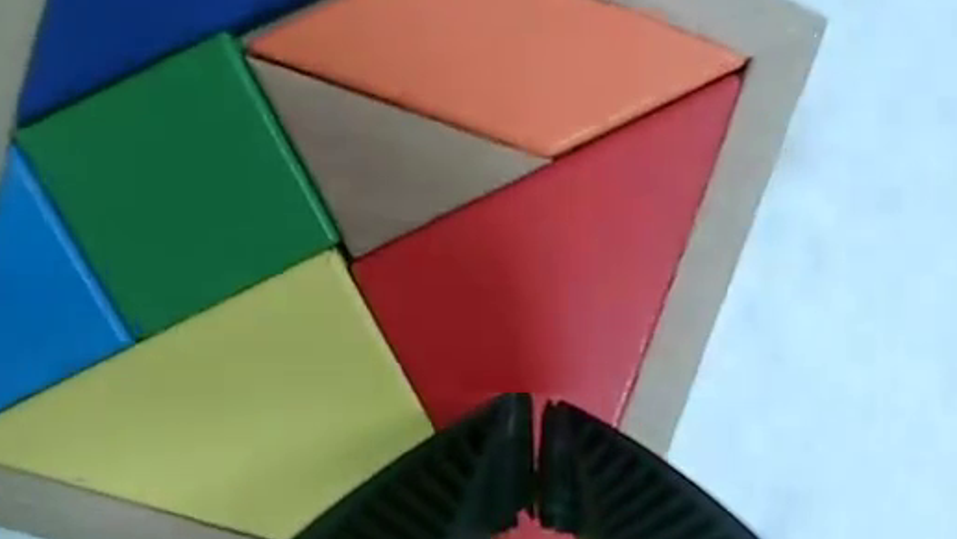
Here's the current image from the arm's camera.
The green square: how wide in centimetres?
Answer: 3.5
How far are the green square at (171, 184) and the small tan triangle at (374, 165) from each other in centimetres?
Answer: 3.0
